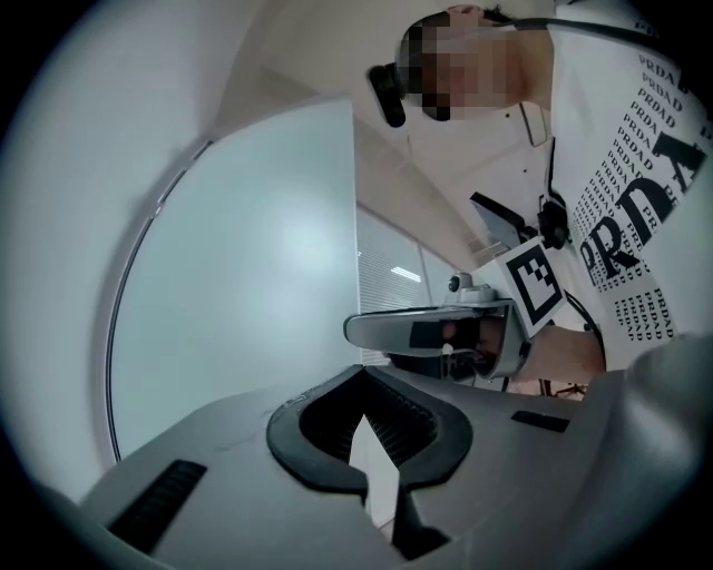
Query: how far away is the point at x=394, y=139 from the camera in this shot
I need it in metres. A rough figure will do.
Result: Its depth is about 1.8 m.
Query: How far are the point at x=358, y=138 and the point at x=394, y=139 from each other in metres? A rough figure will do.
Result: roughly 0.5 m
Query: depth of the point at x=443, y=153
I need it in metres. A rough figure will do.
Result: About 1.9 m.
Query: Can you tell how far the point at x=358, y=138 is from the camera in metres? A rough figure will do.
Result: About 1.8 m from the camera.
